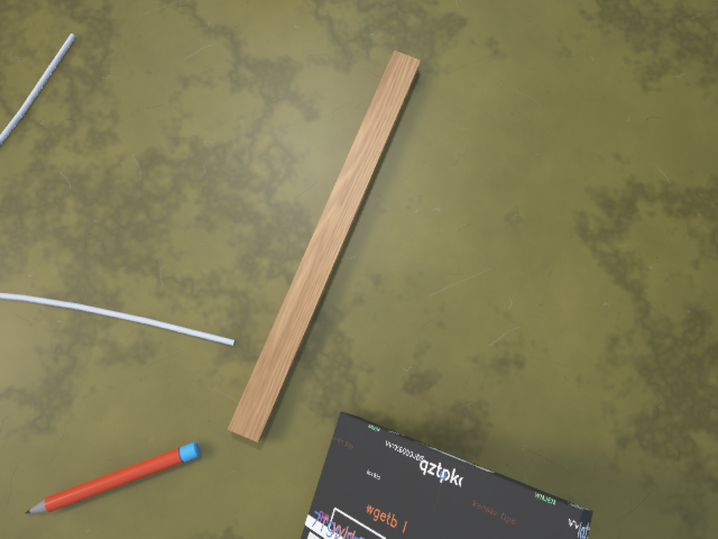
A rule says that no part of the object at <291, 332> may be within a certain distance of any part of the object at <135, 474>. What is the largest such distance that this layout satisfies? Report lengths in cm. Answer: 2.2 centimetres.
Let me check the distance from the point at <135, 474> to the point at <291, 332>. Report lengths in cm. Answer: 12.7 centimetres.
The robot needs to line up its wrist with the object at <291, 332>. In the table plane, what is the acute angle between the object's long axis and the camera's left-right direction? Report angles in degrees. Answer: 68 deg.
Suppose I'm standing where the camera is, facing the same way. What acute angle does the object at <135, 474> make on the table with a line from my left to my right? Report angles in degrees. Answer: 20 deg.
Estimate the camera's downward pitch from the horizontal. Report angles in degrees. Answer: 79 deg.
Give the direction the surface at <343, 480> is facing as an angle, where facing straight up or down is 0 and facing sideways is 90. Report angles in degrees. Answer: 44 deg.
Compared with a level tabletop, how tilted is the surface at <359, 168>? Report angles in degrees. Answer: 0 deg.
